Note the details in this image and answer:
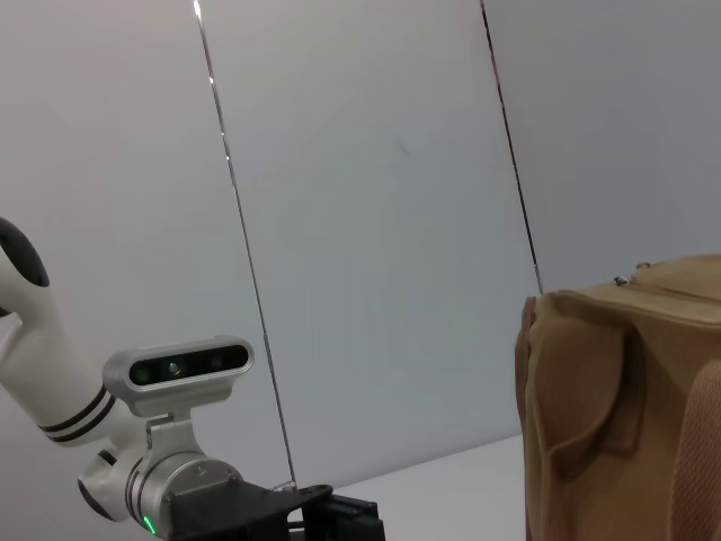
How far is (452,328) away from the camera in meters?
0.932

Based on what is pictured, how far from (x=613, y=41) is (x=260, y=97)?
43.0cm

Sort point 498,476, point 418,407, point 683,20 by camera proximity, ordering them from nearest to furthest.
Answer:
point 683,20
point 498,476
point 418,407

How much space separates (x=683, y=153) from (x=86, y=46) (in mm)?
693

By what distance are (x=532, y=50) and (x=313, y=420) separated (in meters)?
0.558

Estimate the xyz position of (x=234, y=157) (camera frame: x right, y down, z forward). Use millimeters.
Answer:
(-170, -147, 872)

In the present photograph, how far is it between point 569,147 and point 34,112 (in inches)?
25.61

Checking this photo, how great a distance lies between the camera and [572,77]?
0.836 m

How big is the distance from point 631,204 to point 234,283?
484mm

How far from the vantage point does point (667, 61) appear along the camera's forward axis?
70.1 cm

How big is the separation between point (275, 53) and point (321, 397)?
45.1 cm

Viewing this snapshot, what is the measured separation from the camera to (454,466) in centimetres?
86.8

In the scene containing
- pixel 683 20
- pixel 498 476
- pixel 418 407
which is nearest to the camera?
pixel 683 20

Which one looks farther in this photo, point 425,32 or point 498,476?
point 425,32

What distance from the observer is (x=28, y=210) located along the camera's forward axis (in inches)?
31.65

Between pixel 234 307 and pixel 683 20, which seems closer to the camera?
pixel 683 20

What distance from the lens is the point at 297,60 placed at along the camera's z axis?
90.2cm

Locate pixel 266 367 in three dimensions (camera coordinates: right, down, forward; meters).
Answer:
(-0.129, 0.121, 0.863)

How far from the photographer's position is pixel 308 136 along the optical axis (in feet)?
2.946

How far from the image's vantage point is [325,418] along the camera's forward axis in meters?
0.878

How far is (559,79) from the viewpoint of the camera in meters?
0.860

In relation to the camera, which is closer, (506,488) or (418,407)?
(506,488)

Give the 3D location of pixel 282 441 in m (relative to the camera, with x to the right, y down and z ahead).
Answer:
(-0.108, 0.213, 0.862)
